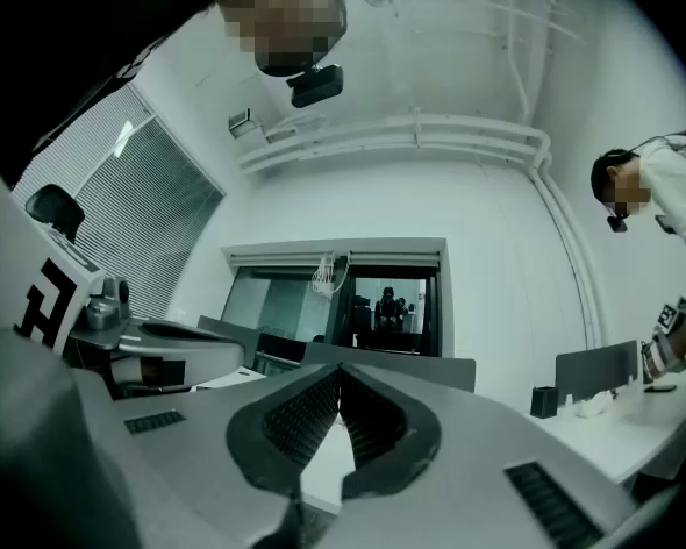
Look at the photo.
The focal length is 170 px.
What's the camera depth reading for the point at (478, 162)? Answer in a sentence.
=> That's 133 cm.
Distance of the point at (314, 241) relative to the point at (469, 336)? Answer in a sentence.
=> It comes to 122 cm.
Which is nearer to us in this shot, the point at (469, 336) or the point at (407, 122)? Answer in a sentence.
=> That would be the point at (469, 336).
camera to the point at (337, 198) distance pls
Tell me briefly.
=> Approximately 152 cm.
Estimate the distance from the camera to the point at (314, 241). Answer in a sentence.
=> The point at (314, 241) sits about 137 cm away.
Estimate the camera's range to the point at (381, 115). Answer in a sentence.
=> The point at (381, 115) sits about 135 cm away.
Please estimate how far the point at (180, 277) lies from the point at (381, 115). Tell me briefly.
=> Somewhere around 248 cm.
So is the point at (180, 277) further from the camera than 60 cm, would you say? Answer yes or no.
=> yes
